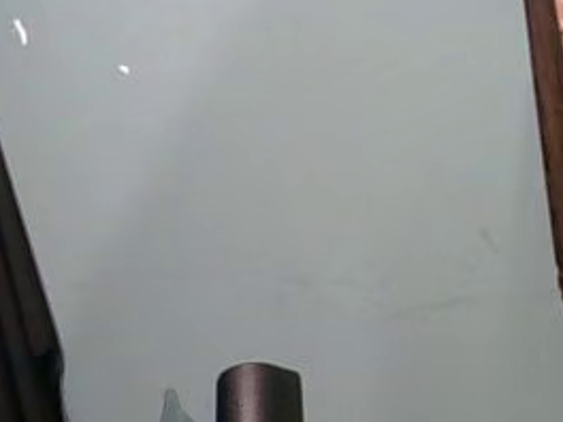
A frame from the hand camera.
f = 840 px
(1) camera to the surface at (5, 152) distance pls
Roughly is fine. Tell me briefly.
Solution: 882 mm, roughly.
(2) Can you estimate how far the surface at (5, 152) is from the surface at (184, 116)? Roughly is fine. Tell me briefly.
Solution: About 328 mm, straight-line.
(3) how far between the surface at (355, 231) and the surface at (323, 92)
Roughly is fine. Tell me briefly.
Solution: Somewhere around 88 mm.
